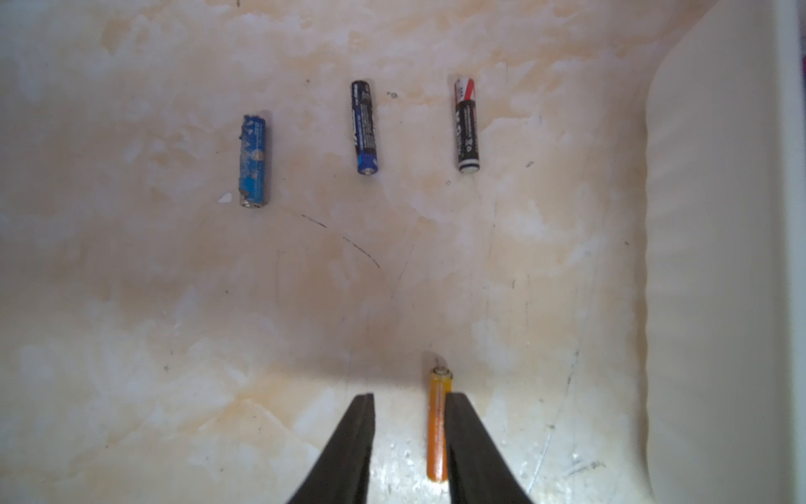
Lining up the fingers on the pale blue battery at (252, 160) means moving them 7.6 cm left and 6.1 cm up.
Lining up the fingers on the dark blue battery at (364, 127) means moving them 2.1 cm left and 7.5 cm up.
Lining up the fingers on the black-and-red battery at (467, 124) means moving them 2.9 cm right and 7.6 cm up.
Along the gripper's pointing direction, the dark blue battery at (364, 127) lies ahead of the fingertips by 8.7 cm.
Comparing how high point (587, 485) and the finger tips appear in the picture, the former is lower.
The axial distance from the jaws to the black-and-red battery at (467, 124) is 8.5 cm.
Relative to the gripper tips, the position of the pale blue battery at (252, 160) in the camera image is higher.
